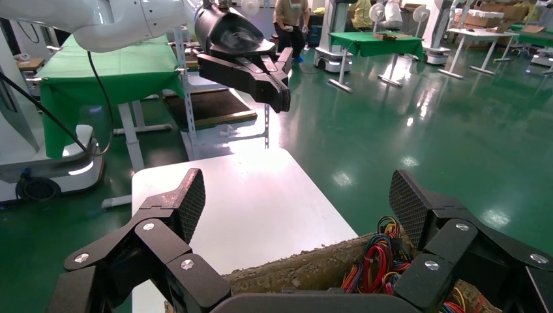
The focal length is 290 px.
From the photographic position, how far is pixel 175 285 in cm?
7.9

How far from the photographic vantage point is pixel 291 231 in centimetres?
74.8

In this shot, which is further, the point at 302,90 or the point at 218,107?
the point at 302,90

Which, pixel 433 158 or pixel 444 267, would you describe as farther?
pixel 433 158

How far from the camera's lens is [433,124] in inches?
102.35

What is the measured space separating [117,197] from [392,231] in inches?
61.53

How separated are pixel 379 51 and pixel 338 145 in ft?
5.09

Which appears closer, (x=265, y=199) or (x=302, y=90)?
(x=265, y=199)

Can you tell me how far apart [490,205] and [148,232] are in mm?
2098

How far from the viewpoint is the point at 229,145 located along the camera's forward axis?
1751 mm

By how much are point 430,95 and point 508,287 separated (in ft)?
11.87

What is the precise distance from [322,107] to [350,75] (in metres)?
1.22

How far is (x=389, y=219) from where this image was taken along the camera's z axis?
422 mm

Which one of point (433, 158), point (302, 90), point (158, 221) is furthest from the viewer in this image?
point (302, 90)

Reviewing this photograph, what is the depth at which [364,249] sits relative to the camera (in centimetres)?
42.7

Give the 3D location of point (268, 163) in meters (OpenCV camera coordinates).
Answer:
(-0.036, 0.012, 1.007)

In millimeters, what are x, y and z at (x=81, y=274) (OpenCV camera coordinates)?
(-55, 32, 78)

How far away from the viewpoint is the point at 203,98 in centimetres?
193.5

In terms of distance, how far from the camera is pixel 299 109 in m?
2.79

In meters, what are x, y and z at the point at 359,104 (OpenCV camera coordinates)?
(0.836, -0.576, 2.930)

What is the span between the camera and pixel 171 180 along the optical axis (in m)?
0.90

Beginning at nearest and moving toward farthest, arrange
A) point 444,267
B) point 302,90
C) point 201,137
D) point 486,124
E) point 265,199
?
point 444,267 → point 265,199 → point 201,137 → point 486,124 → point 302,90

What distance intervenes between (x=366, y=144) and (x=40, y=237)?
2108 millimetres
